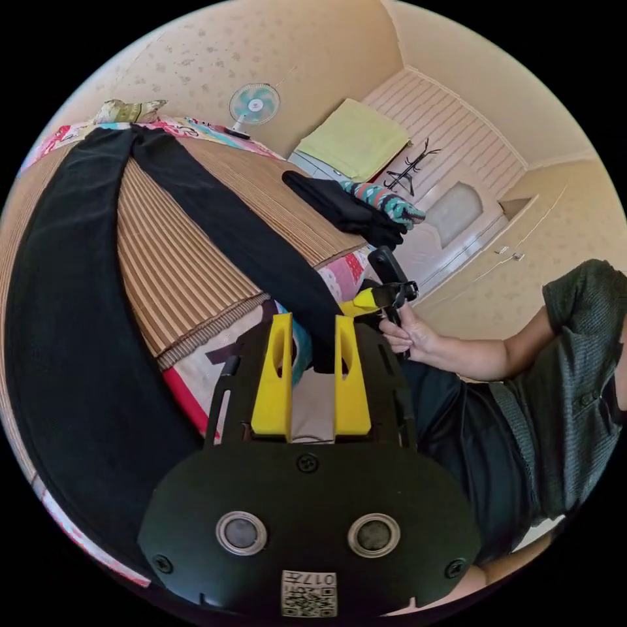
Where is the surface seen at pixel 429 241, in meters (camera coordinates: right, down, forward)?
(1.702, -1.182, 2.345)

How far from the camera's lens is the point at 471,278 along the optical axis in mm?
1328

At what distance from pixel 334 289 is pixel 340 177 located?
95.14 inches

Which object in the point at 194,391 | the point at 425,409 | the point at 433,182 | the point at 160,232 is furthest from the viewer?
the point at 433,182

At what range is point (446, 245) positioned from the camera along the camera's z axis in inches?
88.88

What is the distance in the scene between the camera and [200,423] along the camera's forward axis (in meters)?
0.128

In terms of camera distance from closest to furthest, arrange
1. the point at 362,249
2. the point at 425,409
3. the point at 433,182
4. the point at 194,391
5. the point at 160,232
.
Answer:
1. the point at 194,391
2. the point at 160,232
3. the point at 425,409
4. the point at 362,249
5. the point at 433,182

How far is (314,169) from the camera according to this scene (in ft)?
6.703

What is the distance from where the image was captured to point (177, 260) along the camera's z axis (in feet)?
0.614

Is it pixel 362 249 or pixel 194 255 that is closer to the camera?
pixel 194 255

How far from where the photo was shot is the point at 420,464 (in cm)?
4.3

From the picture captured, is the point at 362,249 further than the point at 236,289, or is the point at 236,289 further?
the point at 362,249

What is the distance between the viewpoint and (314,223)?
578 millimetres

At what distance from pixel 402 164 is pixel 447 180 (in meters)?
0.693

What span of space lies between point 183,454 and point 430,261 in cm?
319.3

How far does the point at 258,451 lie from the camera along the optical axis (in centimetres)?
4.8

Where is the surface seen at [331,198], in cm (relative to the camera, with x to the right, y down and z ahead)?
(6.6, -54.5, 72.2)

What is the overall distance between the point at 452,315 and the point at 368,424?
5.718 feet

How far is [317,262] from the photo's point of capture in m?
0.400

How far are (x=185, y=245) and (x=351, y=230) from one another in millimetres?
757

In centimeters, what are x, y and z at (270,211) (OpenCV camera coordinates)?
(-12.4, -28.8, 43.4)

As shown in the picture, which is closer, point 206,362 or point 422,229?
point 206,362

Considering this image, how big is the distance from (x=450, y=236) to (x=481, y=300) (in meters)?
1.687
